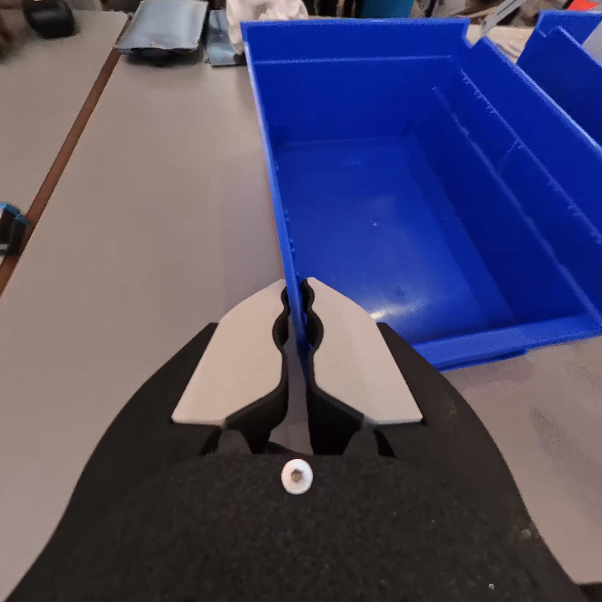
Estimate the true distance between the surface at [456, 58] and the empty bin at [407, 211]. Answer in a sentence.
The straight-line distance between the surface at [456, 58] and the empty bin at [407, 211] is 15.1 centimetres.

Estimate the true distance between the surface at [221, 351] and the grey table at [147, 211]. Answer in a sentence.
The straight-line distance between the surface at [221, 351] and the grey table at [147, 211] is 23.9 centimetres.

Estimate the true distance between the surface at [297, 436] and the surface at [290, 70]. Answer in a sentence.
The straight-line distance between the surface at [297, 436] and the surface at [290, 70] is 32.1 centimetres.

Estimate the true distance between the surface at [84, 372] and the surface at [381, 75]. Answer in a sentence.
The straight-line distance between the surface at [84, 372] and the surface at [381, 75] is 37.8 centimetres.

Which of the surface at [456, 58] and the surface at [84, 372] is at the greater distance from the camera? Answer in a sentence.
Of the pair the surface at [456, 58] and the surface at [84, 372], the one farther out is the surface at [456, 58].

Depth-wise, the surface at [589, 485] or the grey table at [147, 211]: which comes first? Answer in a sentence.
For the surface at [589, 485] versus the grey table at [147, 211], closer to the camera is the surface at [589, 485].

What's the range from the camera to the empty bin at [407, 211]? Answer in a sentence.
Seen from the camera, the empty bin at [407, 211] lies at a depth of 26.6 centimetres.

